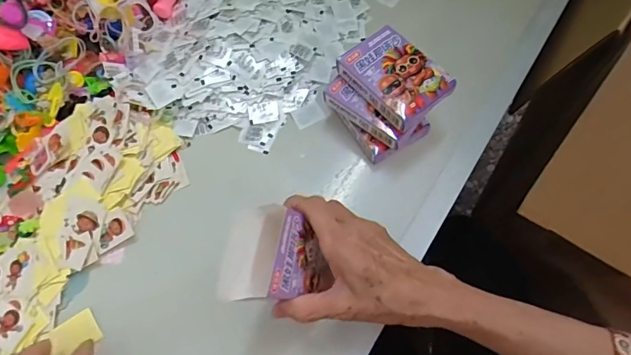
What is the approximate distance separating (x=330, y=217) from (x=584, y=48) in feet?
0.947

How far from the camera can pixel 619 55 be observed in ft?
1.195

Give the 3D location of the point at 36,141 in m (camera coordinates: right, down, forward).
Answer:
(-0.296, -0.039, 0.456)

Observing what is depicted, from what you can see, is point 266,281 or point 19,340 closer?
point 266,281

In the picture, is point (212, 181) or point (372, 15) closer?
point (212, 181)

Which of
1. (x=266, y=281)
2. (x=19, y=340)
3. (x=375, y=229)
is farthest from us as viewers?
(x=19, y=340)

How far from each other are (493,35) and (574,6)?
87 millimetres

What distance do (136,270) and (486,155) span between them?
0.944 m

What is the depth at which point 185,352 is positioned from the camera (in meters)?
0.417

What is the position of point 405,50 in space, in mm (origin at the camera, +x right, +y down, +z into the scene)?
(85, -120, 406)

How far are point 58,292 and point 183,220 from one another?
0.129 meters

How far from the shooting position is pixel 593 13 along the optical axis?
0.423m

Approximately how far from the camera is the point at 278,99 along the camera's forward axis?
0.468 meters

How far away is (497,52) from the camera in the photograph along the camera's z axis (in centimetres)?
51.2

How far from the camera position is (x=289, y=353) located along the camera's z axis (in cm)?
40.5

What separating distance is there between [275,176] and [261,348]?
0.169 metres

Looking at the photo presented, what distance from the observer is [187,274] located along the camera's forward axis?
0.430m

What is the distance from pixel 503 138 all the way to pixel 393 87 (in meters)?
0.799

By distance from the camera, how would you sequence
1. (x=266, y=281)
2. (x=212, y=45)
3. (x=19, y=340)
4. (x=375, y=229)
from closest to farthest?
(x=266, y=281), (x=375, y=229), (x=19, y=340), (x=212, y=45)

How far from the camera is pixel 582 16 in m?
0.440

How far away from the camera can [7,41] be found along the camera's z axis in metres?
0.440

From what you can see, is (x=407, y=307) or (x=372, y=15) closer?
(x=407, y=307)

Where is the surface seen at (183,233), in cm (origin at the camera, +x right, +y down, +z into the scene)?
(-13.4, 5.7, 43.3)
